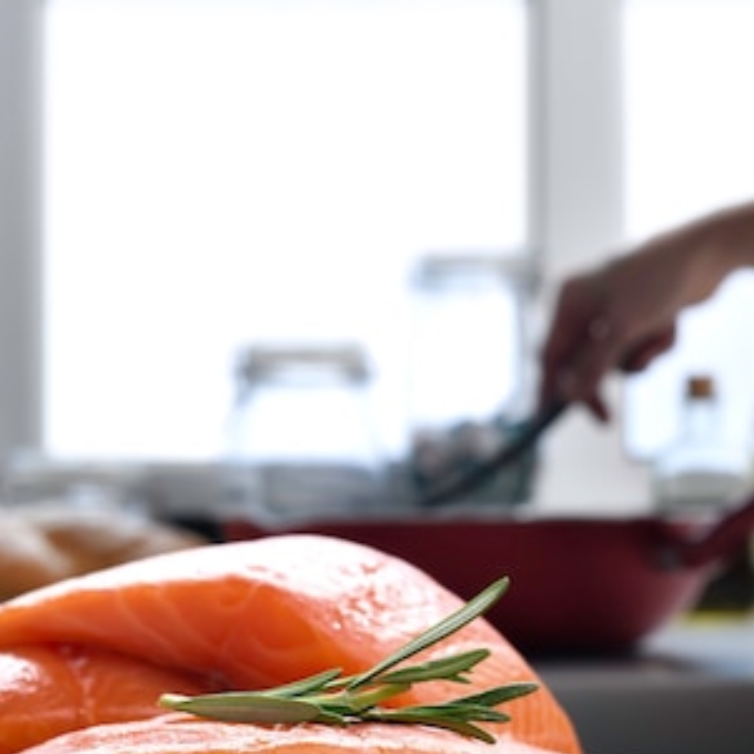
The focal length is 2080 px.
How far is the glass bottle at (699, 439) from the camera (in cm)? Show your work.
Endpoints: (701, 373), (701, 518)
Physical span ≈ 13.9 cm
Span in pixels = 518 - 373 = 145 px
Depth = focal length · physical span / span in pixels = 2080 · 13.9 / 145 = 199.4 cm
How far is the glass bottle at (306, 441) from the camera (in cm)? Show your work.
Endpoints: (306, 341), (306, 515)
Physical span ≈ 15.8 cm
Span in pixels = 515 - 341 = 174 px
Depth = focal length · physical span / span in pixels = 2080 · 15.8 / 174 = 188.9 cm
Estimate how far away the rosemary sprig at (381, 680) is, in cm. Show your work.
Endpoints: (159, 704), (509, 583)
Physical span ≈ 10.1 cm
Span in pixels = √((509 - 159)² + (704 - 583)²) = 370 px
Depth = focal length · physical span / span in pixels = 2080 · 10.1 / 370 = 56.8 cm
